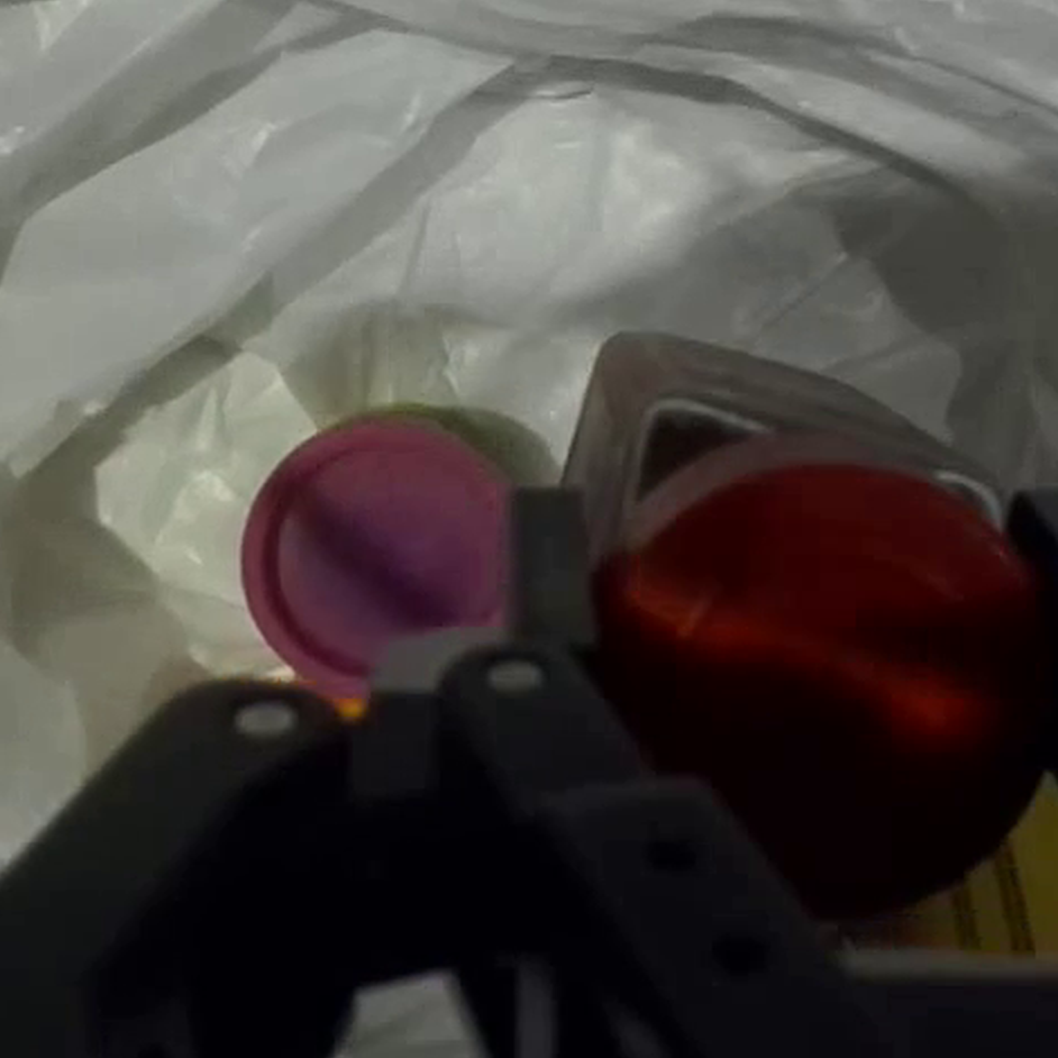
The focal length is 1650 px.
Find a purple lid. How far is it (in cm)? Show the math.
Location: (371, 555)
Opposite edges: (251, 610), (504, 477)
Span in pixels = √((504 − 251)² + (610 − 477)²) = 286 px
Physical span ≈ 5.1 cm
Distance from the camera = focal length × physical span / span in pixels = 1650 × 5.1 / 286 = 29.4 cm
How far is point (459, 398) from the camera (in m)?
0.333
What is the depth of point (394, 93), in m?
0.294
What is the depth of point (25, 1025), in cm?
8.9
